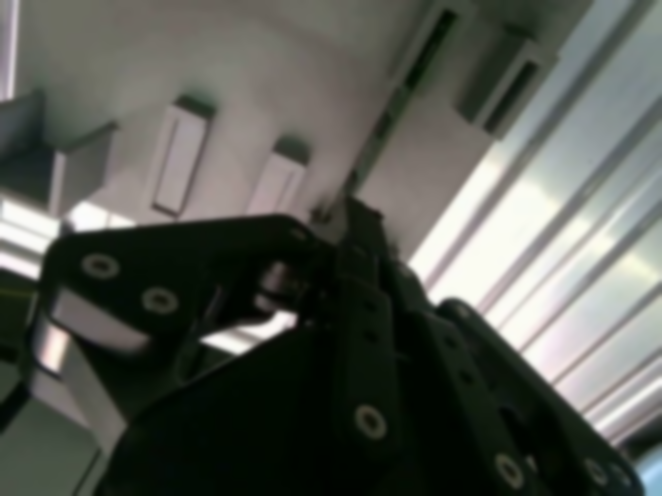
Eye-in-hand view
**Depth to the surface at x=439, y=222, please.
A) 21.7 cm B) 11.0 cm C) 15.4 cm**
A

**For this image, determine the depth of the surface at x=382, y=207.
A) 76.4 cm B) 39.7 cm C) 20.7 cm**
C

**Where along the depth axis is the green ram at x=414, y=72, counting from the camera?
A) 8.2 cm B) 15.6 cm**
B

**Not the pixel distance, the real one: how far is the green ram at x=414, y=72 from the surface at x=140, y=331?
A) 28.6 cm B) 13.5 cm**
B

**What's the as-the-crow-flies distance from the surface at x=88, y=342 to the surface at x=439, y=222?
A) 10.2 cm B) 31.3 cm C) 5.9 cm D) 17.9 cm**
D

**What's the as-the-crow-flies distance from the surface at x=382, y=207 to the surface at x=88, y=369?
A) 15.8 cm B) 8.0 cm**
A

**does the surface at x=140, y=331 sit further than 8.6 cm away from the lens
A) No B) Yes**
A

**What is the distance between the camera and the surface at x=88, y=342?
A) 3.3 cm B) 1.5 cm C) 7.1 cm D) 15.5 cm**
C

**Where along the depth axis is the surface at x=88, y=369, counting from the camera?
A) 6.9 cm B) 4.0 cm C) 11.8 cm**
A

